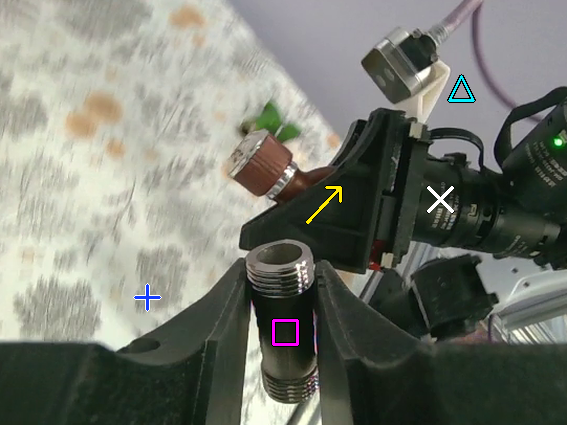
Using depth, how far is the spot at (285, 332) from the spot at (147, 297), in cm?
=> 27.2 centimetres
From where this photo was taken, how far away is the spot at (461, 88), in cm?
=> 66.3 centimetres
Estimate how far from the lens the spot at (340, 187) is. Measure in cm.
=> 24.9 centimetres
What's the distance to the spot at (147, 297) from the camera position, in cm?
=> 36.1 centimetres
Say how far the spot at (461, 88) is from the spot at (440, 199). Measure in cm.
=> 49.3 centimetres
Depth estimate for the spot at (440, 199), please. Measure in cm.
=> 25.4 centimetres
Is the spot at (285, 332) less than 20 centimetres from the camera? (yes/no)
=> yes
